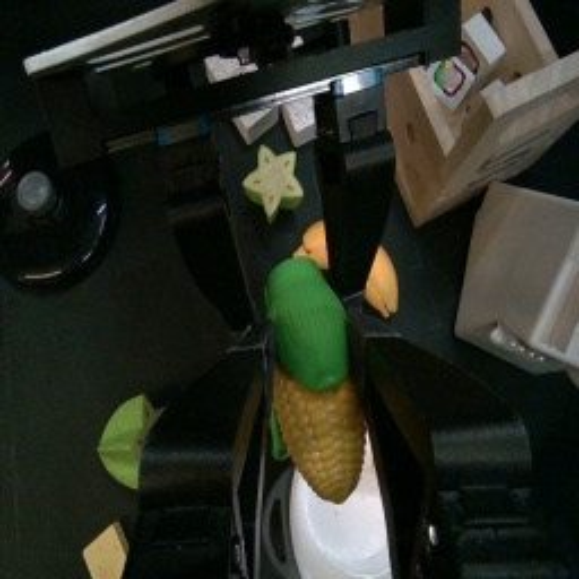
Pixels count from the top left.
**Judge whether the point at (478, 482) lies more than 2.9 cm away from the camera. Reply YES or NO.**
YES

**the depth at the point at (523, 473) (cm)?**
7.2 cm

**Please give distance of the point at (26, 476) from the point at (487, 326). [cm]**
38.7 cm

